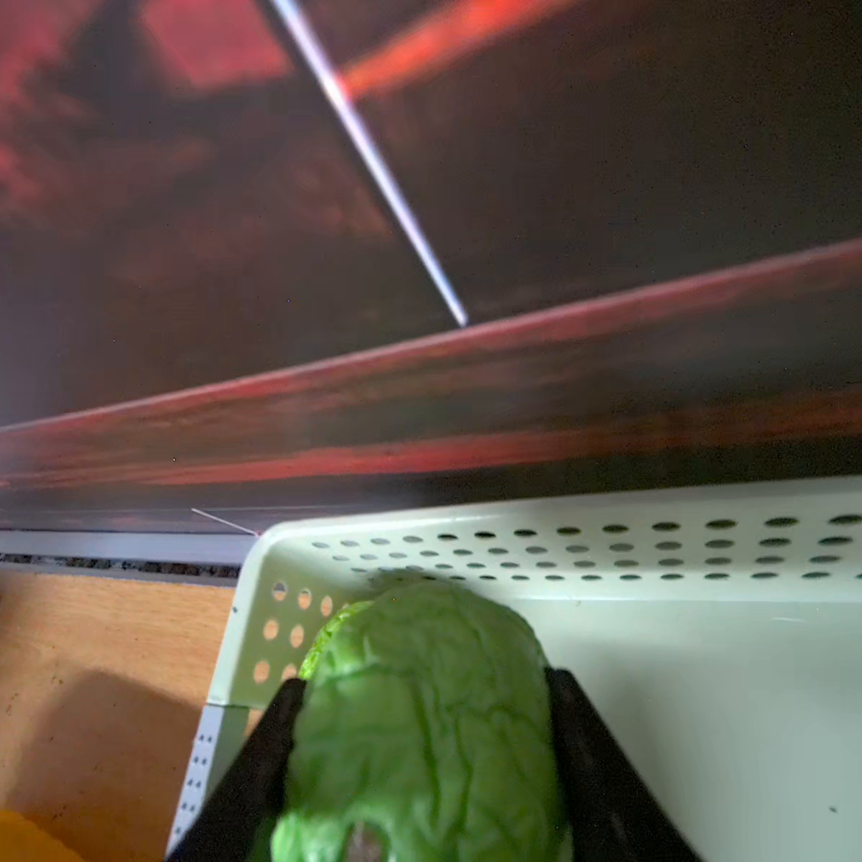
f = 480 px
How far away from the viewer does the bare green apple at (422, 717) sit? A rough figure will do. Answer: about 7 centimetres
